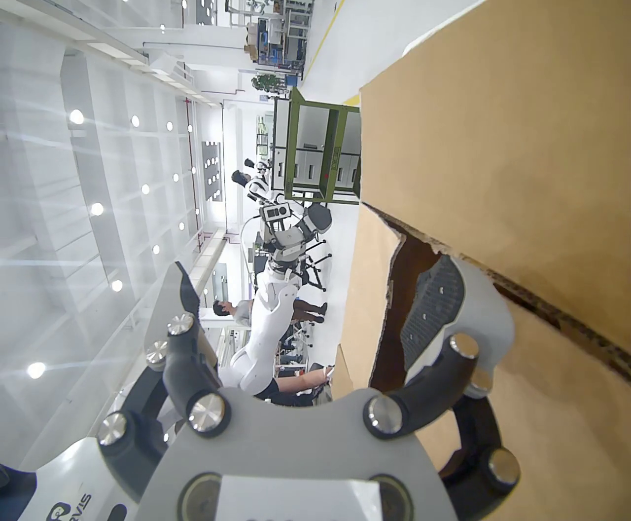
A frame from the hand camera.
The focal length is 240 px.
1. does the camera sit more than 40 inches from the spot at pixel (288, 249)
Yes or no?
no
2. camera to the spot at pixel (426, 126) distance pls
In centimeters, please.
14.8 centimeters
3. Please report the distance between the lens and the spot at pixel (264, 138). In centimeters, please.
613.3 centimeters
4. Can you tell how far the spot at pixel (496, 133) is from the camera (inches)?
3.9 inches
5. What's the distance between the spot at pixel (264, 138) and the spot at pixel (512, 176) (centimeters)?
682.4 centimeters
